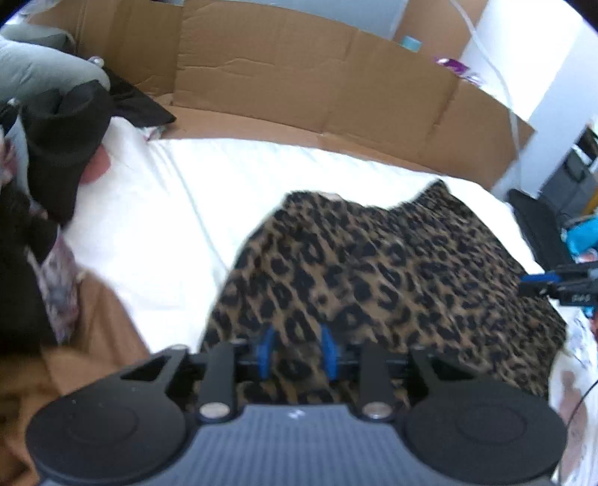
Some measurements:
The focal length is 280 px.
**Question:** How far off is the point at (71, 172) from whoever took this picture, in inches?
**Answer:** Looking through the camera, the point at (71, 172) is about 7.1 inches away.

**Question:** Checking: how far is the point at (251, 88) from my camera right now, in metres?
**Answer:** Measured from the camera, the point at (251, 88) is 0.419 metres away.

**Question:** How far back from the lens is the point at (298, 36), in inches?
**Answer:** Along the camera's viewing axis, the point at (298, 36) is 13.5 inches out.

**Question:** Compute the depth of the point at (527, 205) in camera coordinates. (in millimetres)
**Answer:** In camera coordinates, the point at (527, 205) has a depth of 499 millimetres.

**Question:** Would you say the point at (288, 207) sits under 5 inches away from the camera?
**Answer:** Nope

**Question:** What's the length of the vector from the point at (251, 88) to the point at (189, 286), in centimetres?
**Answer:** Taking depth into account, the point at (251, 88) and the point at (189, 286) are 39.1 centimetres apart.

